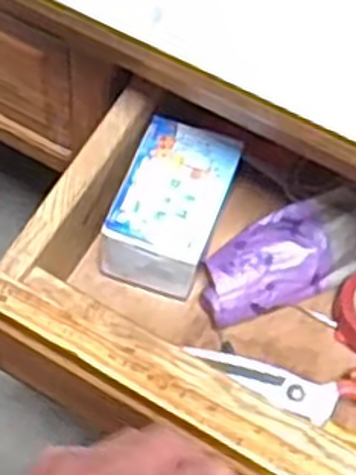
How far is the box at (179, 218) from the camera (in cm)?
61.7
